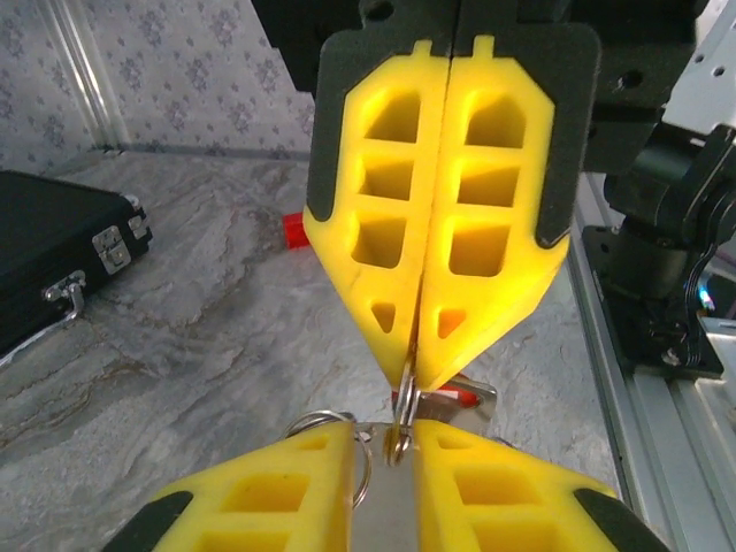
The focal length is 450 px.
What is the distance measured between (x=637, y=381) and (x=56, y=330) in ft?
1.537

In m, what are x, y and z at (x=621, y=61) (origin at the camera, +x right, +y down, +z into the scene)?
(0.059, -0.051, 0.106)

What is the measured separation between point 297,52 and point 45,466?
1.020 ft

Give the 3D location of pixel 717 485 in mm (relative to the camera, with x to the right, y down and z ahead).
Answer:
(205, 125, 267)

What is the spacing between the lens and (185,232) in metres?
0.507

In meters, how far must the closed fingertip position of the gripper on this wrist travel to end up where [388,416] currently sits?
0.227

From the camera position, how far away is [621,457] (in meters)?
0.283

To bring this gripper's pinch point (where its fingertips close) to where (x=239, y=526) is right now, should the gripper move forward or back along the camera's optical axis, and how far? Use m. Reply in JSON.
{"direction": "back", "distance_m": 0.034}

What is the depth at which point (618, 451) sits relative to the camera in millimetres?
286

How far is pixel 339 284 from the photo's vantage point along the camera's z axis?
0.293 feet

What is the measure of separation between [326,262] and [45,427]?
32.6 centimetres

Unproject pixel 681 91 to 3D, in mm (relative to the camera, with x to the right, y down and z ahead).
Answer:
(209, -126, 303)

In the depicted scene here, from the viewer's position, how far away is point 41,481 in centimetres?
27.7

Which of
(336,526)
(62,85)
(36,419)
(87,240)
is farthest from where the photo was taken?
(62,85)

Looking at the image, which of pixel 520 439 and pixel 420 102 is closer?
pixel 420 102

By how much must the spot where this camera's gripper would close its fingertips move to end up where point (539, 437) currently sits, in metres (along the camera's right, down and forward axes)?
(0.108, 0.071, 0.202)

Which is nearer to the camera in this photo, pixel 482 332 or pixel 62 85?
pixel 482 332

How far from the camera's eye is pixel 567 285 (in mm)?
419

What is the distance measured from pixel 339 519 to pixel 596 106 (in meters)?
0.114

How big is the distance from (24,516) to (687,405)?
42.9 cm

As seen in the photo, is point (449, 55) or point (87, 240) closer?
point (449, 55)

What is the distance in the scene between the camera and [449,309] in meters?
0.085

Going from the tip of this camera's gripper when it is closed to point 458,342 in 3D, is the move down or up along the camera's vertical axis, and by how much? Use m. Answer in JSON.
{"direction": "up", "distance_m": 0.023}

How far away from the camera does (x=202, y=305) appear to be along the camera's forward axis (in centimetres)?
40.7

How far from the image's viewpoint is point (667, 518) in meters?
0.252

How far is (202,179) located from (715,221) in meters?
0.571

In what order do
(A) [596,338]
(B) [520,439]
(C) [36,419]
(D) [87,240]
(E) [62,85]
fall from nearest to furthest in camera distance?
(B) [520,439] → (C) [36,419] → (A) [596,338] → (D) [87,240] → (E) [62,85]
